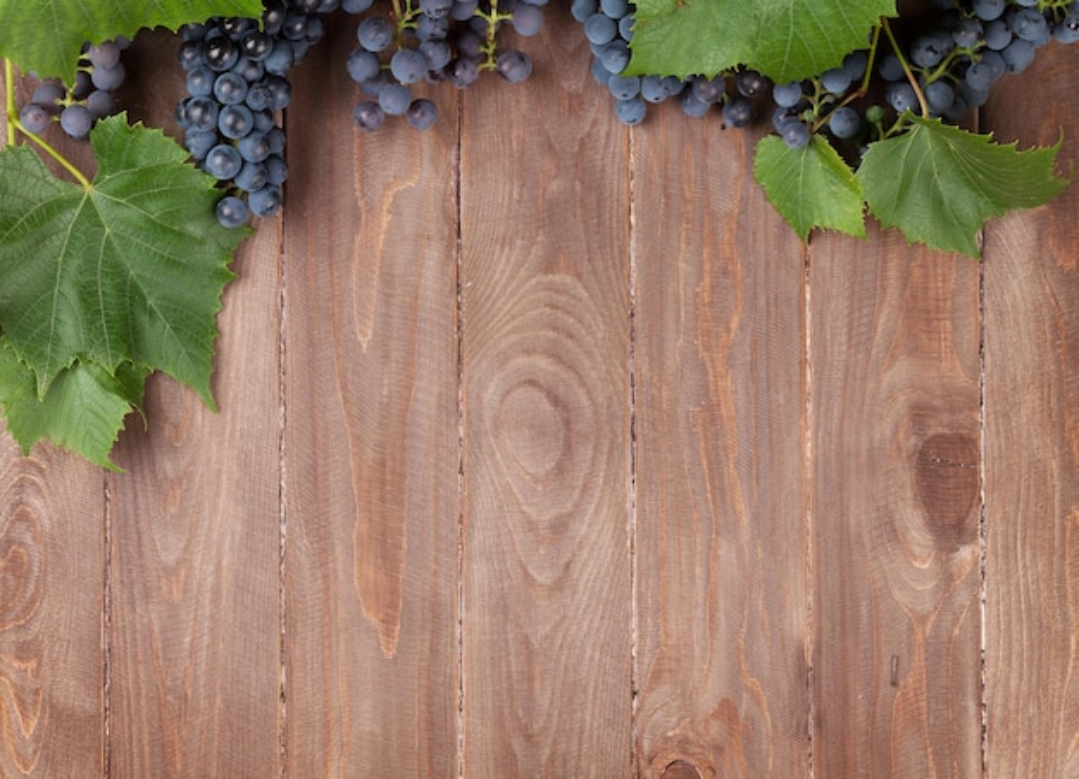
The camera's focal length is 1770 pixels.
[INFO] lens-to-green grape leaf near 952,183 distance: 85.1 centimeters
[INFO] longest extent of the green grape leaf near 952,183: 9.8 centimeters
[INFO] Euclidean distance the dark grape bunch near 78,93 to the green grape leaf near 952,183: 43.2 centimeters
[INFO] the grape stem near 907,69 measured width: 0.3 centimeters
